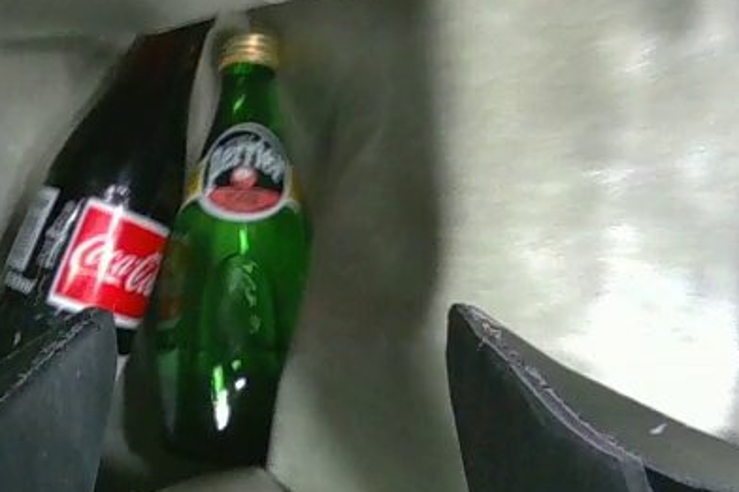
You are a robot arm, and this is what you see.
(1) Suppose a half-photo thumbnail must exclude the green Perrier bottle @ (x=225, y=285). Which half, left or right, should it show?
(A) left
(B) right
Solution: (B)
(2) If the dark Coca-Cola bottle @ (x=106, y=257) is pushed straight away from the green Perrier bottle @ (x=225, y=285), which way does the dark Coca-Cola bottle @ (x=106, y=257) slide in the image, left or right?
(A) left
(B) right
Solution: (A)
